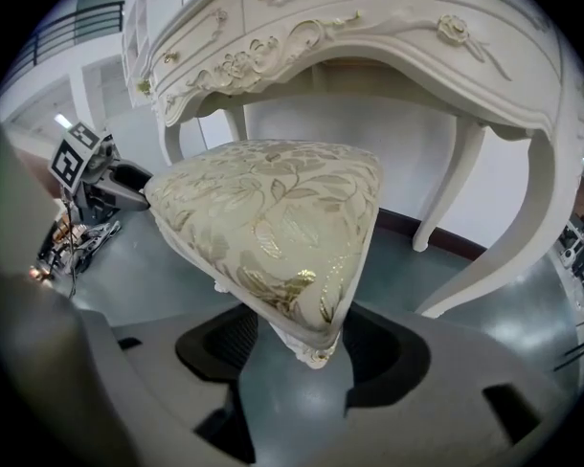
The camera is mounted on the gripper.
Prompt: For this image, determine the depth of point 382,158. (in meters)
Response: ~0.449 meters

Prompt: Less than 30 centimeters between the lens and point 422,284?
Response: no

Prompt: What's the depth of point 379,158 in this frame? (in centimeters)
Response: ~45.4 centimeters

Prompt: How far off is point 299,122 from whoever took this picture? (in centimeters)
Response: ~51.7 centimeters

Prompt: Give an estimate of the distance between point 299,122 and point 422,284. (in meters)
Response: ~0.831 meters

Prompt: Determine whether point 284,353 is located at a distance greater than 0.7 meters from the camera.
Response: no

